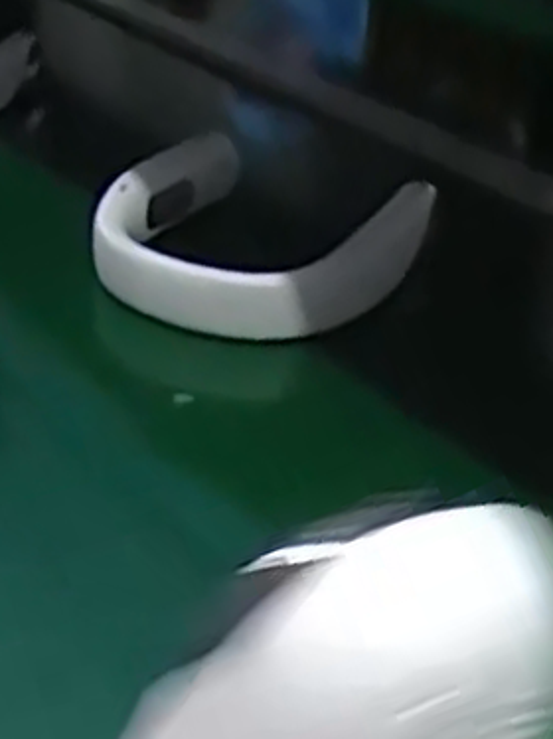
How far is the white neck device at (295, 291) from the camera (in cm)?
84.6
